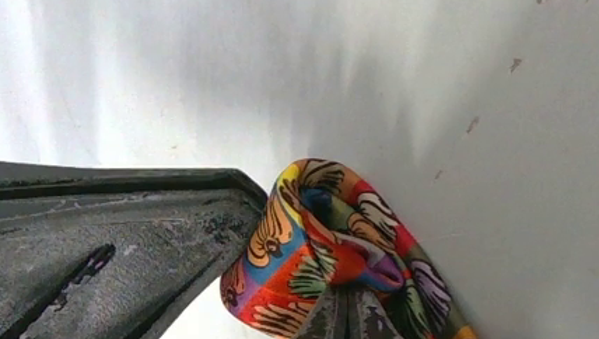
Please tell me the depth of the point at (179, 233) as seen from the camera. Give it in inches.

5.7

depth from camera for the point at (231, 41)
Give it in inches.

7.1

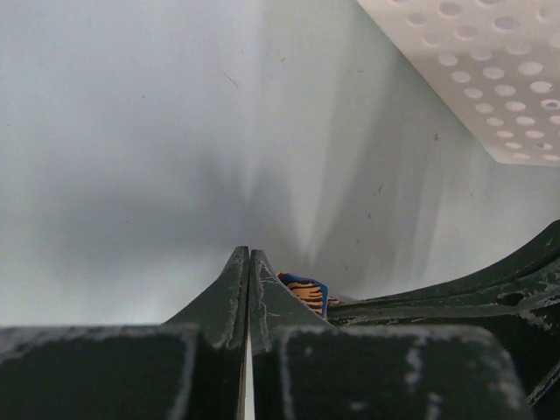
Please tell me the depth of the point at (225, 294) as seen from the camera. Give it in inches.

3.7

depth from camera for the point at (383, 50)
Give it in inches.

7.7

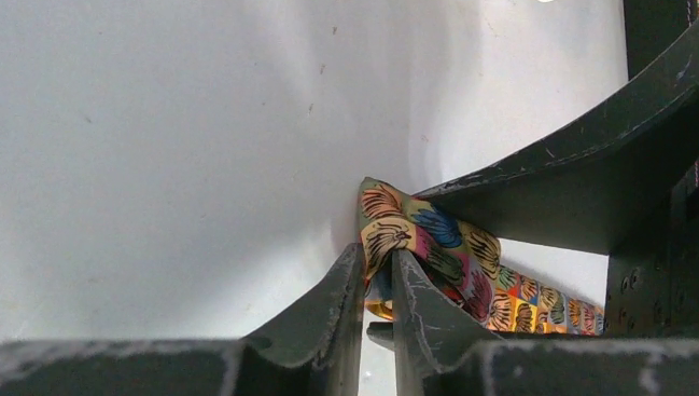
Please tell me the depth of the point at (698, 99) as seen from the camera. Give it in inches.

3.8

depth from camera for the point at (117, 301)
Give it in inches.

4.6

